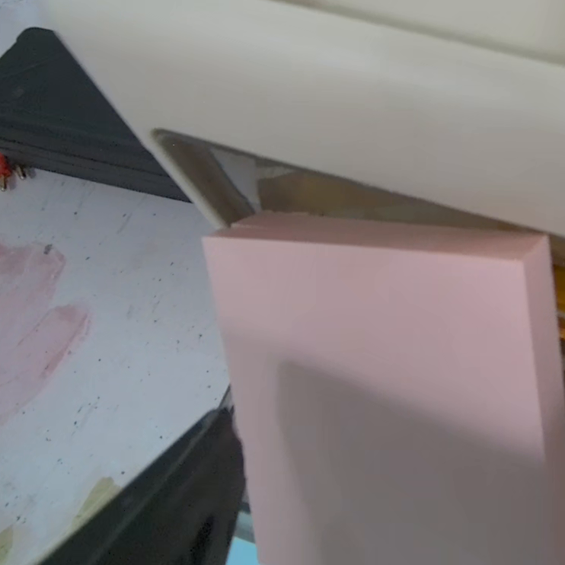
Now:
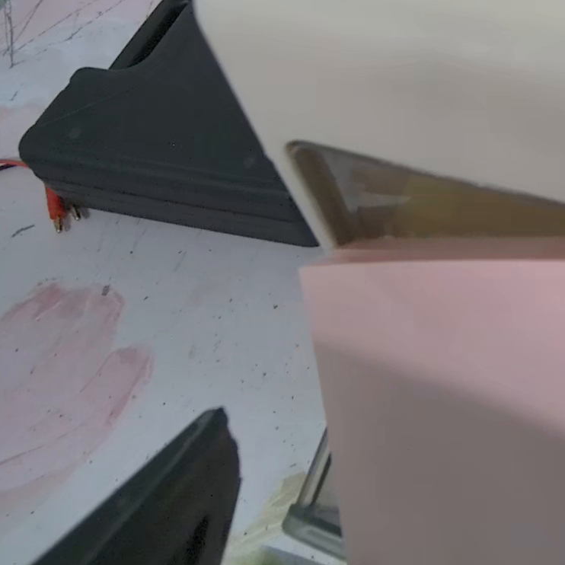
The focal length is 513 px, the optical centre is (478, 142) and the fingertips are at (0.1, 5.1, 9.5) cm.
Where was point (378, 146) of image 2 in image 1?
[236, 137]
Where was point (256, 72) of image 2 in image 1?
[111, 67]
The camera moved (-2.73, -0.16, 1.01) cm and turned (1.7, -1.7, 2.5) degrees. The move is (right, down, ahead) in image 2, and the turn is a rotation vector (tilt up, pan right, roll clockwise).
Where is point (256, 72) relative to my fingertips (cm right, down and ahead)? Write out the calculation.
In image 1: (111, 67)
Lens distortion: small
Corrected for the turn = (111, 67) rotated by (-1.7, 1.7, -2.5) degrees = (132, 99)
Parallax in x = 132 − 256 = -124 px
Pixels from centre = 132 − 478 = -346 px
Depth = (focal length × move right − pixels from centre × move ahead) / parallax = (513 × (-2.73) − (-346) × 1.01) / (-124) = (-1400.49 − (-349.46)) / (-124) = -1051.03 / (-124) = 8.5 cm
Right of the camera = (x − centre x) × depth / focal length = (256 − 478) × 8.5 / 513 = -3.7 cm
Down from the camera = (y − centre y) × depth / focal length = (72 − 142) × 8.5 / 513 = -1.2 cm
From the fingertips = (right, down, depth) − fingertips = (-3.7, -1.2, 8.5) − (0.1, 5.1, 9.5) = (-3.8, -6.3, -1.0) cm
Between the fingers? no
